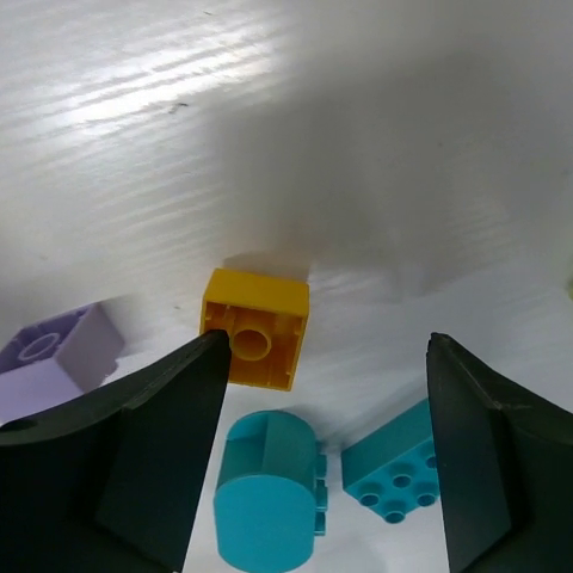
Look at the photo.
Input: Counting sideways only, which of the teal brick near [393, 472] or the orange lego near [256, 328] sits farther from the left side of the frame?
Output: The teal brick.
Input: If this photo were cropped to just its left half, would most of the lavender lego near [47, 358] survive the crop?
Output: Yes.
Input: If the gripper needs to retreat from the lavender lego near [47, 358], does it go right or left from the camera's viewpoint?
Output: Right.
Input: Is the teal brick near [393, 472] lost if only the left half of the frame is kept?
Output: Yes.
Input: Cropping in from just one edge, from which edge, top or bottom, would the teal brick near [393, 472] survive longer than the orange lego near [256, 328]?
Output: Top.
